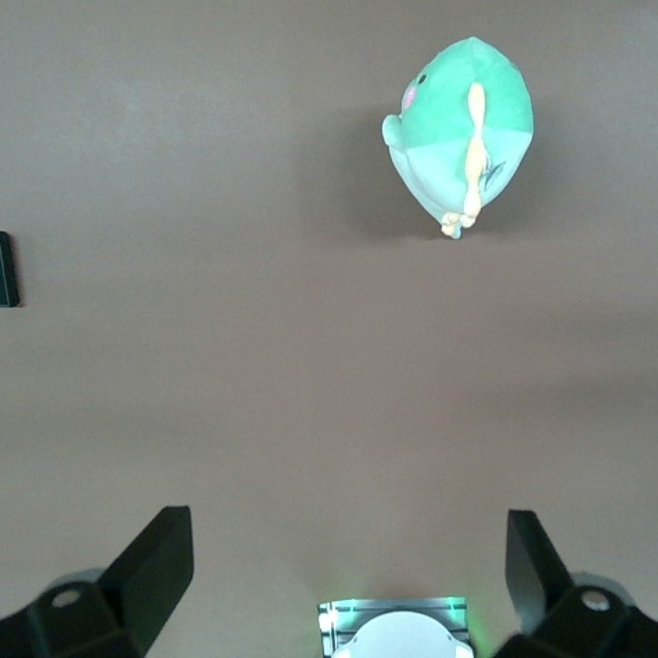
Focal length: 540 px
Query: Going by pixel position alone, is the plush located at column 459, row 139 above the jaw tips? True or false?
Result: True.
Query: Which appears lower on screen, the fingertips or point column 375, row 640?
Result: Point column 375, row 640.
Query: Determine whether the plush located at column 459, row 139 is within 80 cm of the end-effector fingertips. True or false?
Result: True.
